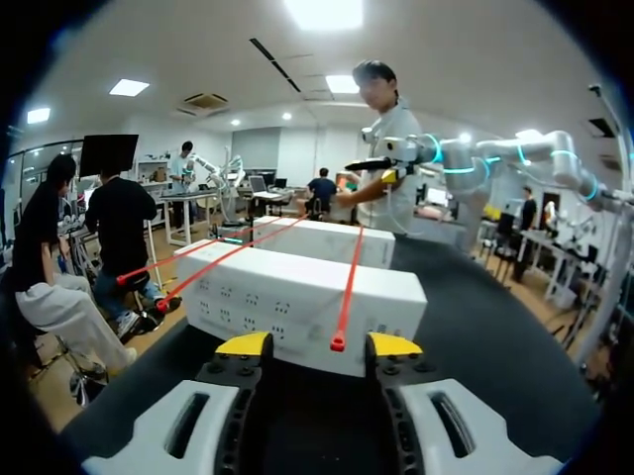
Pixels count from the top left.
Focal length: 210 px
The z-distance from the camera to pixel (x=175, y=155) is 377.8 cm.
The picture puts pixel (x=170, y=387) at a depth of 13.7 cm.
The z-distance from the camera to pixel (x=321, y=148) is 501.1 cm.
